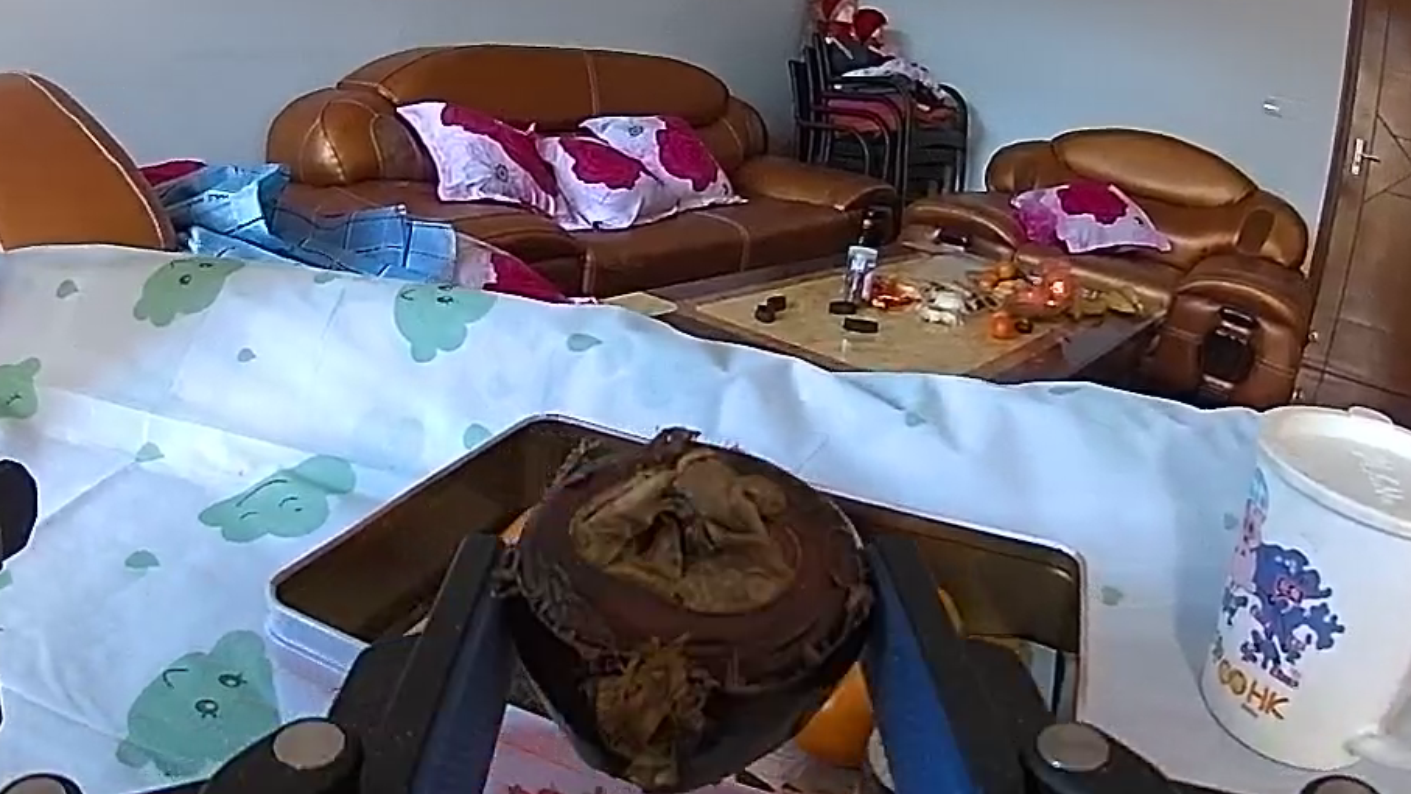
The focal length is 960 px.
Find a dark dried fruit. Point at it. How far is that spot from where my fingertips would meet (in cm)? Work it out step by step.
Where the fingertips would meet: at (688, 578), depth ≈ 12.9 cm
Dark dried fruit: at (693, 620), depth ≈ 9.9 cm
Forward = object depth - fingertip depth = 9.9 - 12.9 = -3.0 cm
Right of the fingertips ≈ 0.0 cm
Down from the fingertips ≈ -0.4 cm
Total distance = sqrt(forward^2 + right^2 + down^2) = sqrt((-3.0)^2 + 0.0^2 + (-0.4)^2) = 3.0 cm
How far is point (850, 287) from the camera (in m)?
2.038
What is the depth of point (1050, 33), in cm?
401.2
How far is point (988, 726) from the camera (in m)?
0.077
